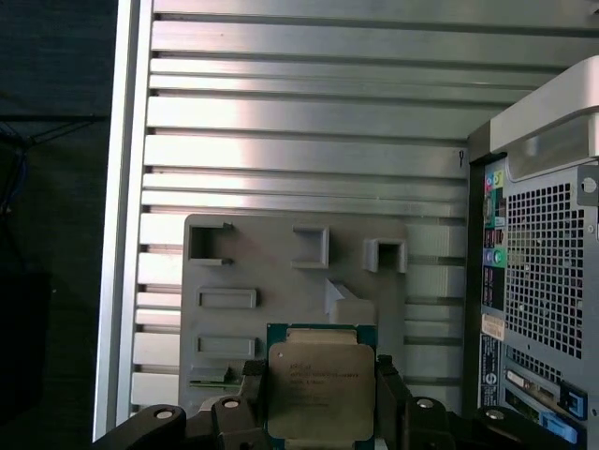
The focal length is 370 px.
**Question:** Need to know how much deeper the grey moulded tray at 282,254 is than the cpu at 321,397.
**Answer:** Roughly 21.8 cm.

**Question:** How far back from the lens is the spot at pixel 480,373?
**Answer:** Roughly 34.9 cm.

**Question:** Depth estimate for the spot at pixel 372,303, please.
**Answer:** Roughly 22.6 cm.

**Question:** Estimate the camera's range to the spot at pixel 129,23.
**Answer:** Roughly 38.2 cm.

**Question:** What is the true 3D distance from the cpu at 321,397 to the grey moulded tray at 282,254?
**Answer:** Roughly 22.3 cm.

